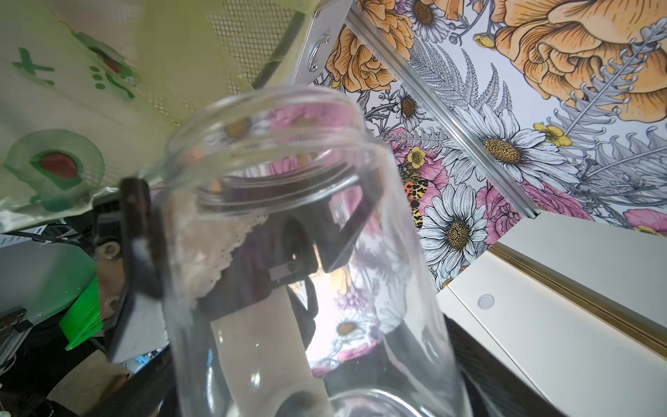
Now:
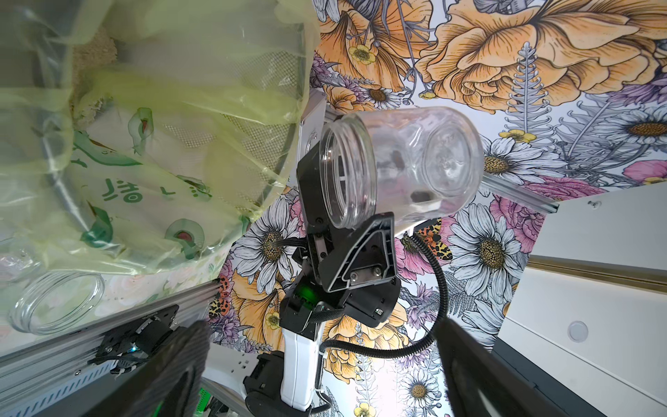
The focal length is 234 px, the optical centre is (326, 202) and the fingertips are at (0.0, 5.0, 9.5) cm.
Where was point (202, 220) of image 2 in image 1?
[103, 137]
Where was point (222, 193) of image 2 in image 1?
[158, 93]
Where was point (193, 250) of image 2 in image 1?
[73, 192]
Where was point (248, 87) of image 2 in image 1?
out of view
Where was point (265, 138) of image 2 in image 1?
[251, 22]
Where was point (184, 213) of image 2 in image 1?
[67, 118]
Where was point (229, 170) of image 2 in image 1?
[179, 57]
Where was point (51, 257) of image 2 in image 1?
out of view
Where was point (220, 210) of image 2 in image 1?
[148, 121]
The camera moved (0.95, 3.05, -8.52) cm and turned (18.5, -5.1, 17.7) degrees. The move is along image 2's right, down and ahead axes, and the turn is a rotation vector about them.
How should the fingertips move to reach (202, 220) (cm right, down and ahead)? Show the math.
Match in image 1: (103, 137)
Lens distortion: small
Corrected for the turn = (103, 137) rotated by (-18.5, 5.1, -17.7) degrees = (141, 278)
Disparity in x = 141 - 202 = -61 px
Pixels from centre = 141 - 326 = -185 px
Depth = (focal length * move right - pixels from centre * move ahead) / disparity = (234 * 0.95 - (-185) * (-8.52)) / (-61) = (222.3 - 1576.2) / (-61) = -1353.9 / (-61) = 22.2 cm
Right of the camera = (x - centre x) * depth / focal length = (202 - 326) * 22.2 / 234 = -11.8 cm
Down from the camera = (y - centre y) * depth / focal length = (220 - 202) * 22.2 / 234 = 1.7 cm
Offset = (right, down, depth) - fingertips = (-11.8, 1.7, 22.2) - (0.0, 5.0, 9.5) = (-11.8, -3.3, 12.7) cm
Is that point where the fingertips would close? no
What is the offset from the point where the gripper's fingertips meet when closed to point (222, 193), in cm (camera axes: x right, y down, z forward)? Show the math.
Match in image 1: (158, 93)
Lens distortion: small
Corrected for the turn = (158, 93) rotated by (-18.5, 5.1, -17.7) degrees = (185, 223)
Disparity in x = 185 - 222 = -37 px
Pixels from centre = 185 - 326 = -141 px
Depth = (focal length * move right - pixels from centre * move ahead) / disparity = (234 * 0.95 - (-141) * (-8.52)) / (-37) = (222.3 - 1201.32) / (-37) = -979.02 / (-37) = 26.5 cm
Right of the camera = (x - centre x) * depth / focal length = (222 - 326) * 26.5 / 234 = -11.8 cm
Down from the camera = (y - centre y) * depth / focal length = (193 - 202) * 26.5 / 234 = -1.0 cm
Offset = (right, down, depth) - fingertips = (-11.8, -1.0, 26.5) - (0.0, 5.0, 9.5) = (-11.8, -6.0, 17.0) cm
Is that point where the fingertips would close? no
